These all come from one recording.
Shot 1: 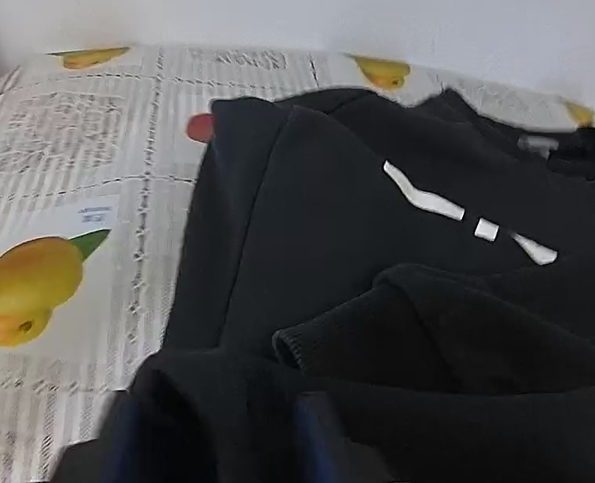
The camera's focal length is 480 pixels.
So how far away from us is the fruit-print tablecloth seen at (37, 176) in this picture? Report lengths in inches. 9.7 inches
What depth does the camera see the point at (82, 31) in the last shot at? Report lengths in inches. 13.5 inches
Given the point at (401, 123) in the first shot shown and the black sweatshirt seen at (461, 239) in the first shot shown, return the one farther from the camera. the point at (401, 123) in the first shot shown
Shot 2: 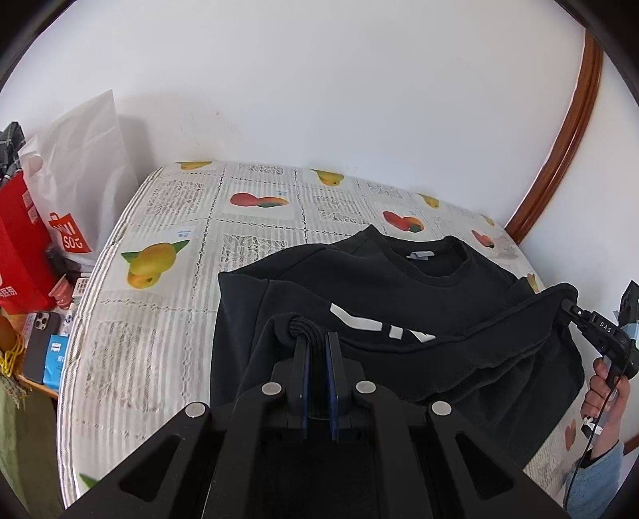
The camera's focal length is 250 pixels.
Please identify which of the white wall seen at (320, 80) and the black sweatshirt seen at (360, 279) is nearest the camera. the black sweatshirt
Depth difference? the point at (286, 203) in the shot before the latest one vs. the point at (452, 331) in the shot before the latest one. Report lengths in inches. 1.2 inches
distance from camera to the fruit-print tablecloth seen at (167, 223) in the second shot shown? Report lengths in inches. 10.0 inches
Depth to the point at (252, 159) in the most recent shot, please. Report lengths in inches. 15.2 inches
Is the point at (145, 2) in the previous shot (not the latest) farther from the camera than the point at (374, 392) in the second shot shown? yes
